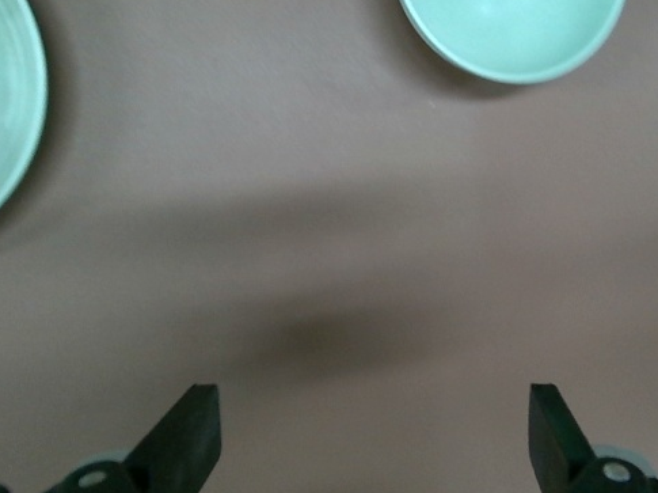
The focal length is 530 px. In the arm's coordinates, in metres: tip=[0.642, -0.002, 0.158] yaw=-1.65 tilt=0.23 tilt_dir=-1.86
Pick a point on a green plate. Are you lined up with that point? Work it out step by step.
Green plate: at (7, 59)
Where the gripper would land: (333, 265)
Offset right in the image ≈ -0.161 m
Offset up in the image ≈ 0.121 m
Image right, in the arm's axes = (cos(yaw), sin(yaw)) = (cos(-1.65), sin(-1.65)) = (-0.079, -0.997)
Image up, in the arm's axes = (-sin(yaw), cos(yaw)) = (0.997, -0.079)
Move = offset right · image right + offset up · image up = -0.161 · (-0.079, -0.997) + 0.121 · (0.997, -0.079) = (0.133, 0.151) m
Goal = tip + move = (0.642, -0.002) + (0.133, 0.151) = (0.775, 0.149) m
Length of the move = √(0.133² + 0.151²) = 0.201 m
Lined up (within 0.02 m)? 0.201 ≥ 0.02, so no
